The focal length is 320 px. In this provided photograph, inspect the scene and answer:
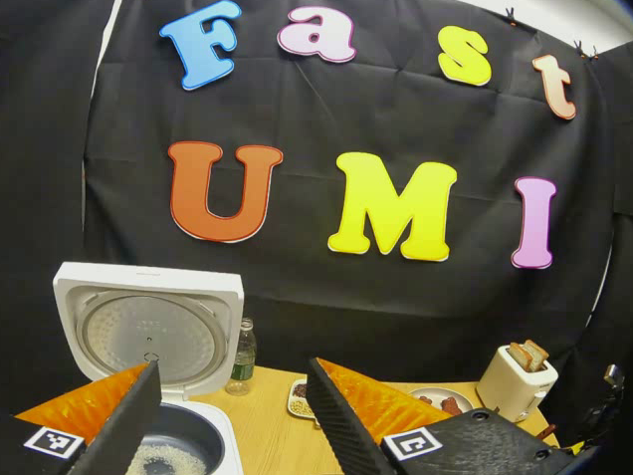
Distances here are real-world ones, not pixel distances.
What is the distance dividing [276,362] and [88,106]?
3.366 feet

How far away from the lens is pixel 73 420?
65 millimetres

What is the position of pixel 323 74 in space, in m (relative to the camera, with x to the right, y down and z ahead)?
(0.042, -0.491, 0.749)

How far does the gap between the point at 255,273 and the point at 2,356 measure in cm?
78.7

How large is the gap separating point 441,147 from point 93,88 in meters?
1.021

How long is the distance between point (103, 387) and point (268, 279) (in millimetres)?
739

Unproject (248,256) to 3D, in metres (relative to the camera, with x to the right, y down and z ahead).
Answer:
(-0.178, 0.057, 0.821)

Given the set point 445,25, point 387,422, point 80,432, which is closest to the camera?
point 80,432

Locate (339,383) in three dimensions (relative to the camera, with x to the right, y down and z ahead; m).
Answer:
(0.013, 0.070, 0.122)

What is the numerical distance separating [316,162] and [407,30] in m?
0.543

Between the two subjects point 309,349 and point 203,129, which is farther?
point 309,349

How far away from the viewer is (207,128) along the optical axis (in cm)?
77.0

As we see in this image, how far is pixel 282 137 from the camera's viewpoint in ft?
2.574

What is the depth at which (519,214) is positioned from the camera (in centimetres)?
76.6

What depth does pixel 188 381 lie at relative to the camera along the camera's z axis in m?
0.383

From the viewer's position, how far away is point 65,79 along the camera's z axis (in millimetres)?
559

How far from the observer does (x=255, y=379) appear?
0.683 meters

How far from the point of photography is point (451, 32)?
0.693 meters

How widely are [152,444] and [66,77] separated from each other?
3.317 feet

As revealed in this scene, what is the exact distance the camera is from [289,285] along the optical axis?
83.3 centimetres

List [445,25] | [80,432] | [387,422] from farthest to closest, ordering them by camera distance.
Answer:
[445,25] → [387,422] → [80,432]

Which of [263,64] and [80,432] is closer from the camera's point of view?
[80,432]

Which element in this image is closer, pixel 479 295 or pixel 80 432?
pixel 80 432
